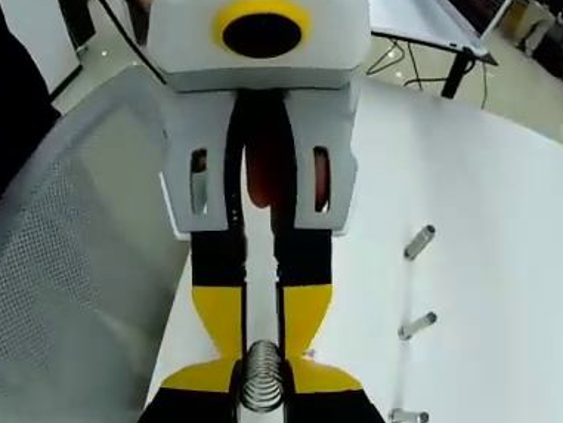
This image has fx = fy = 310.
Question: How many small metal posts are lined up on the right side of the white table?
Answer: Three

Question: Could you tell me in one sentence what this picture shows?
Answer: A gripper with black and yellow fingers holds a metal coil over a white table, with a few small metal pieces standing to the right and a grey mesh chair on the left.

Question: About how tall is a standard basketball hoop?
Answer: About 3 metres (10 feet)

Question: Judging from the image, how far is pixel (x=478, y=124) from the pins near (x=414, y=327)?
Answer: 44.2 centimeters

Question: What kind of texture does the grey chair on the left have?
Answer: A fine mesh with tiny holes

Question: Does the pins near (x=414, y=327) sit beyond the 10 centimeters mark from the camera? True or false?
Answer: true

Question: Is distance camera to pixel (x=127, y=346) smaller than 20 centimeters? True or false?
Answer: false

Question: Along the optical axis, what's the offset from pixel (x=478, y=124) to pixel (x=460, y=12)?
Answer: -9.2 centimeters

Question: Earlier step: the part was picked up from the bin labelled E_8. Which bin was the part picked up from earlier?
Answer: E_8

